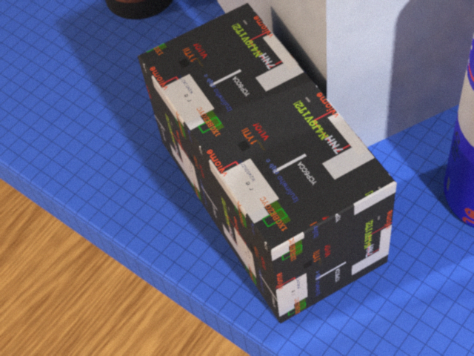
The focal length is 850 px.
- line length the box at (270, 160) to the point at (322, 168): 0.023 meters
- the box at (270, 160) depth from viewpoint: 0.378 meters
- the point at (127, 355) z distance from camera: 1.360 meters
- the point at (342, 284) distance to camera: 0.420 meters
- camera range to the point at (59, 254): 1.472 meters
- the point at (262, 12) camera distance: 0.455 meters
